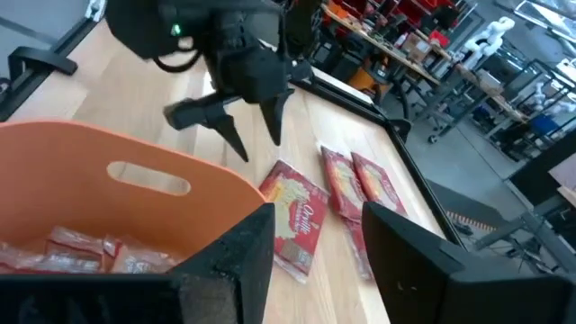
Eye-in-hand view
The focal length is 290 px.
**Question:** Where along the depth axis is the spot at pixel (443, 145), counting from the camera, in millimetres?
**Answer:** Looks like 4105 mm.

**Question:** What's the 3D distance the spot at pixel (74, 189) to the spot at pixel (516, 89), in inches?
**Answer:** Around 210.0 in.

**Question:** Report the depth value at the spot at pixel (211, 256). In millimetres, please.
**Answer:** Maybe 64 mm.

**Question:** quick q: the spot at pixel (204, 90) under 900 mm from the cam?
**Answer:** Yes.

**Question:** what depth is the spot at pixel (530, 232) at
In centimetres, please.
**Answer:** 235.0 cm or so.

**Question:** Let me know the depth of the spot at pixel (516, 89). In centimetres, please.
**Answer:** Estimated at 414.8 cm.

